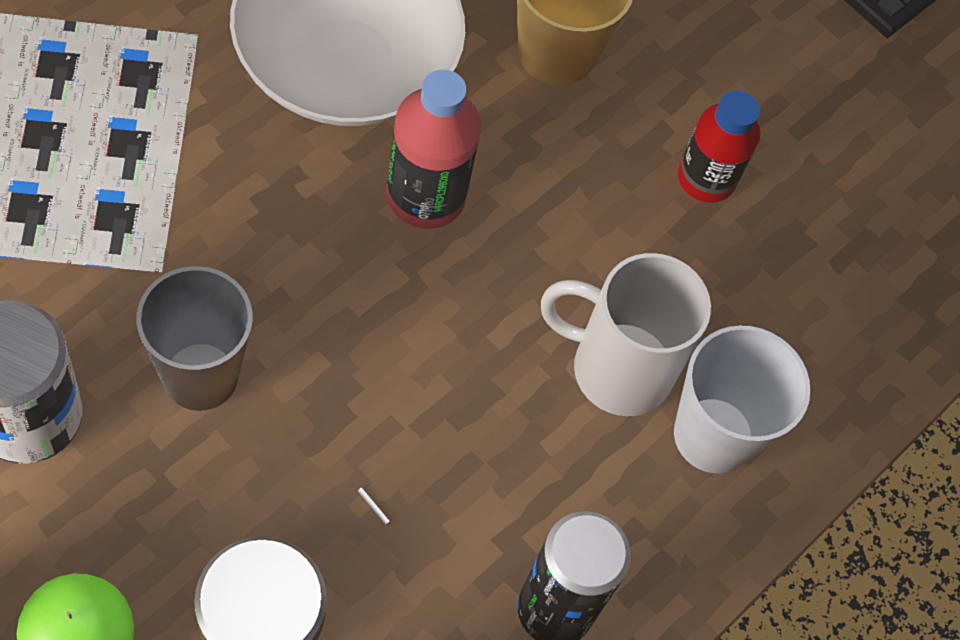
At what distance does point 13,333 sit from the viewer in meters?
1.032

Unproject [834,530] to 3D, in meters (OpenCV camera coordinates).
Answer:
(0.412, 0.245, 1.891)

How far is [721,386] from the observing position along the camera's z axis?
1.170m

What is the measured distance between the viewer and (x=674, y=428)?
1.172 m

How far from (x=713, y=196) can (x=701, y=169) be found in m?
0.034

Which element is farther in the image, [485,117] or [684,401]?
[485,117]

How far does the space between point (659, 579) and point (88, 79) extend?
57.2 centimetres

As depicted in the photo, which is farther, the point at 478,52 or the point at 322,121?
the point at 478,52

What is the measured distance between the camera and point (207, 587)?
1052mm

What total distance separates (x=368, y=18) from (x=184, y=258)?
255mm

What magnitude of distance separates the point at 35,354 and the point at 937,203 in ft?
2.303

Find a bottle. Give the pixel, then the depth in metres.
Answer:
(433,152), 1.130 metres

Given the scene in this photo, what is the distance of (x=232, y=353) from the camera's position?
1.056 m

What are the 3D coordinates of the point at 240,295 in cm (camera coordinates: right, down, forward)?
(-15.9, -1.6, 107.7)

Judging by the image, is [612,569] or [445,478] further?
[445,478]

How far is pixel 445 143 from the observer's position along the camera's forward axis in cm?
112.7

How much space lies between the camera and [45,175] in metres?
1.206

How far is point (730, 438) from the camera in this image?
1.078 m
